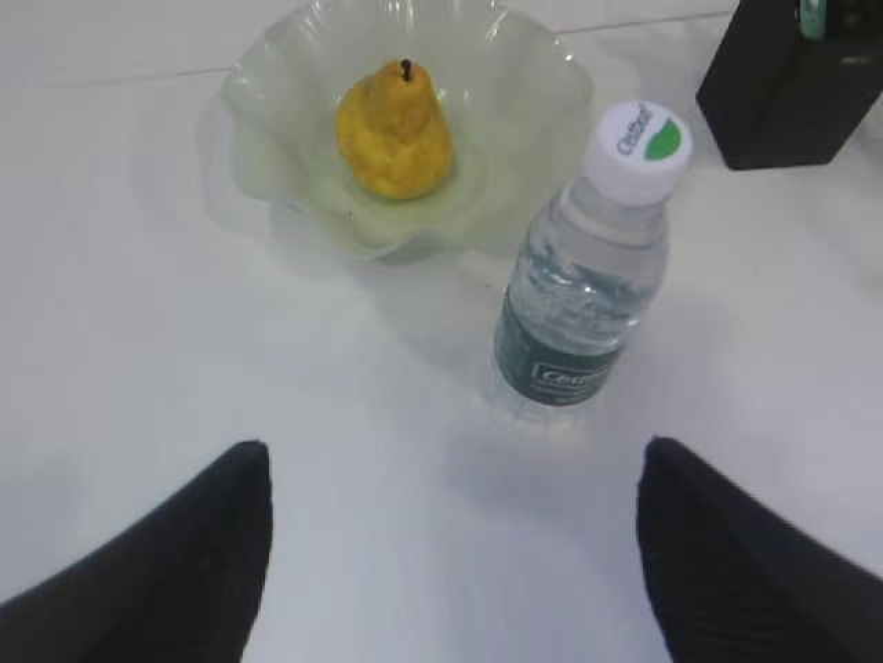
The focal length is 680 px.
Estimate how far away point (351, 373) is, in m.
0.366
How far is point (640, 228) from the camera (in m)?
0.237
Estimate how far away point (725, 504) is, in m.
0.093
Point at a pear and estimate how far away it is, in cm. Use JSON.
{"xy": [393, 129], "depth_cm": 37.4}
